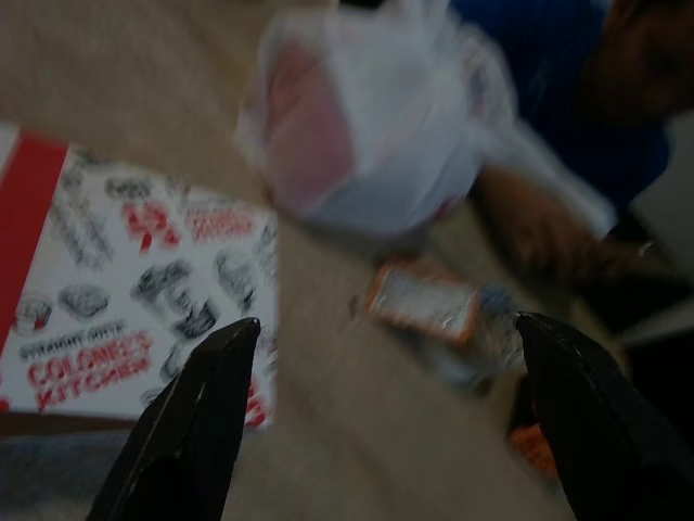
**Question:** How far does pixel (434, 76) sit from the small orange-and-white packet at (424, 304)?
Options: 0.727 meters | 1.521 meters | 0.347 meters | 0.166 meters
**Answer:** 0.166 meters

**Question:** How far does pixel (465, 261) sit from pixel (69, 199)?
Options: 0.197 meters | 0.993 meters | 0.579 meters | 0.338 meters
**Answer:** 0.338 meters

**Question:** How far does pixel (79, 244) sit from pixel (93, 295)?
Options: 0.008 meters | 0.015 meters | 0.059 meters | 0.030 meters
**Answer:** 0.030 meters

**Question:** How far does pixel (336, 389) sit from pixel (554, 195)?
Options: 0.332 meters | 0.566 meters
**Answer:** 0.332 meters

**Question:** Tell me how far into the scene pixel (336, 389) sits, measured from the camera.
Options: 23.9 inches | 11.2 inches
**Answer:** 11.2 inches

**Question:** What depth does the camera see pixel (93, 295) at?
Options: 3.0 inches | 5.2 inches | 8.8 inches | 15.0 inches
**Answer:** 8.8 inches

